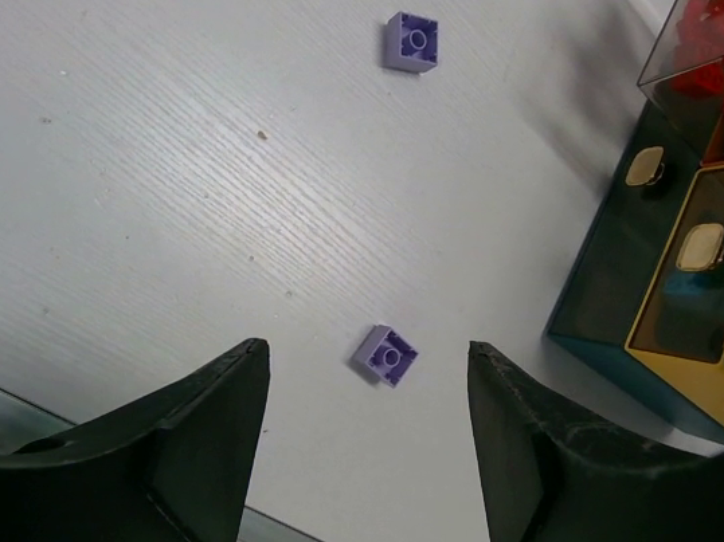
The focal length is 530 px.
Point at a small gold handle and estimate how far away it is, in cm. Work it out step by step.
Position in the image: (646, 167)
Endpoints: (629, 166), (664, 166)
Apparent span = 664 - 629 = 35 px
Real span: about 2.8 cm
Depth = focal length * real span / apparent span = 530 * 2.8 / 35 = 42.4 cm
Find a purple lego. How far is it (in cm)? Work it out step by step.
Position in the image: (411, 35)
Endpoints: (386, 42), (437, 42)
Apparent span = 437 - 386 = 51 px
Real span: about 3.7 cm
Depth = focal length * real span / apparent span = 530 * 3.7 / 51 = 38.5 cm
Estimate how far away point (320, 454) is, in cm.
37.4
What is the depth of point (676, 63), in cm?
36.2
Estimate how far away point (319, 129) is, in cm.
36.0
